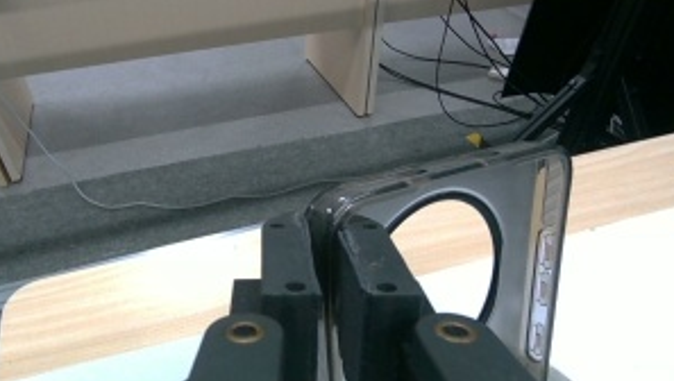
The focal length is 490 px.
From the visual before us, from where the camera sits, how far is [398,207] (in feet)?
0.40

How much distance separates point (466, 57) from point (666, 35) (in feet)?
3.24

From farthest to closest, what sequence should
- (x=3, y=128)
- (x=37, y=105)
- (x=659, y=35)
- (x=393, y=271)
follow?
(x=37, y=105) → (x=3, y=128) → (x=659, y=35) → (x=393, y=271)

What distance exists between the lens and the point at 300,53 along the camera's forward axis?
2.33 m

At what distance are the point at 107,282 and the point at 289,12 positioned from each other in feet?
4.41

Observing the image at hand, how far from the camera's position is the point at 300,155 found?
1.65 metres

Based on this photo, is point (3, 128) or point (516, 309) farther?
point (3, 128)

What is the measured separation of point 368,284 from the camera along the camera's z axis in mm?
78

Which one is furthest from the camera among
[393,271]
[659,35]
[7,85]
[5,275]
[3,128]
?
[7,85]

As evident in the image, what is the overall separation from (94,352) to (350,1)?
4.835ft

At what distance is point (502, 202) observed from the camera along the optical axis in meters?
0.15

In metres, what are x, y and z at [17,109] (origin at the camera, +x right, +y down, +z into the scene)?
(-1.158, -0.296, 1.675)

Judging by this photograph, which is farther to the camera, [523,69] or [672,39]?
[523,69]

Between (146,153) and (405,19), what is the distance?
3.198 ft

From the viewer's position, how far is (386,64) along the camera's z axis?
2.20 m

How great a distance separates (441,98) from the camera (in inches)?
78.10

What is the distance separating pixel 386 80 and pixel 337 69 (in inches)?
10.02

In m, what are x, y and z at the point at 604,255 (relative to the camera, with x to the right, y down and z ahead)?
(0.176, 0.044, 0.346)

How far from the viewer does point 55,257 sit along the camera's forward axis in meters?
1.25

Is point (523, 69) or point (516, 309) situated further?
point (523, 69)

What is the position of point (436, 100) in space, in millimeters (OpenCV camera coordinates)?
(374, -339, 1962)

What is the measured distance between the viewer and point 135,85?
2058 millimetres

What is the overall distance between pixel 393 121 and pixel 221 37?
0.68m
